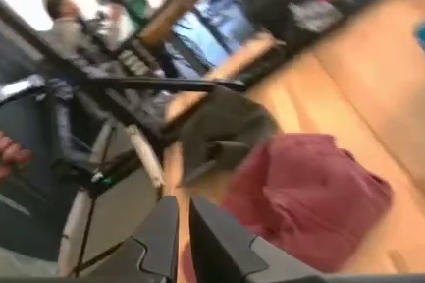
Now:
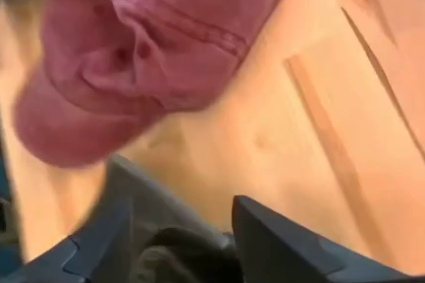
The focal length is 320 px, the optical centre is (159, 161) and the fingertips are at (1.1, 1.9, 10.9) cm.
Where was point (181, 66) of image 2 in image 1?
[312, 242]
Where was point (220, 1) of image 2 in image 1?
[341, 210]
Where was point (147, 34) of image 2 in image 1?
[293, 221]
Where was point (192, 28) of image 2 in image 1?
[322, 221]
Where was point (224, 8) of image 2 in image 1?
[343, 213]
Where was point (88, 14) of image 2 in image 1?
[248, 205]
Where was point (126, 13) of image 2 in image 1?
[279, 207]
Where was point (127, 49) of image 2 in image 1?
[274, 229]
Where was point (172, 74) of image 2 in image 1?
[306, 246]
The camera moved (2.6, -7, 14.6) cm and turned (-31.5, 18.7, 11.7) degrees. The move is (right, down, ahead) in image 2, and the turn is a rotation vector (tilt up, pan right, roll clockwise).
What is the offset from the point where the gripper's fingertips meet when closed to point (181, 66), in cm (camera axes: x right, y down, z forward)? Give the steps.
Same point in image 1: (312, 242)
Lens distortion: small
Without the rotation = (312, 242) rotated by (31.5, -18.7, -11.7) degrees = (193, 41)
Disparity in y = 41 - 66 = -25 px
Pixels from centre = 41 - 161 = -120 px
Depth = (focal length · move down - pixels from centre · move ahead) / disparity = (320 · (-7) - (-120) · 14.6) / (-25) = (-2240 - (-1752)) / (-25) = -488 / (-25) = 19.5 cm
Right of the camera = (x - centre x) · depth / focal length = (181 - 159) · 19.5 / 320 = 1.3 cm
Down from the camera = (y - centre y) · depth / focal length = (66 - 161) · 19.5 / 320 = -5.8 cm
From the fingertips = (right, down, depth) - fingertips = (1.3, -5.8, 19.5) - (1.1, 1.9, 10.9) = (0.2, -7.7, 8.6) cm
Would closing now pinch that exact spot? no
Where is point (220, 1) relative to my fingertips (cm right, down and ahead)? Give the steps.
Same point in image 1: (341, 210)
Lens distortion: small
Without the rotation = (341, 210) rotated by (31.5, -18.7, -11.7) degrees = (217, 3)
Disparity in x = 217 - 220 = -3 px, too small to triangulate
Depth by eye ≈ 19.7 cm
Right of the camera = (x - centre x) · depth / focal length = (220 - 159) · 19.7 / 320 = 3.8 cm
Down from the camera = (y - centre y) · depth / focal length = (1 - 161) · 19.7 / 320 = -9.8 cm
From the fingertips = (right, down, depth) - fingertips = (3.8, -9.8, 19.7) - (1.1, 1.9, 10.9) = (2.7, -11.7, 8.8) cm
Would closing now pinch that exact spot? no
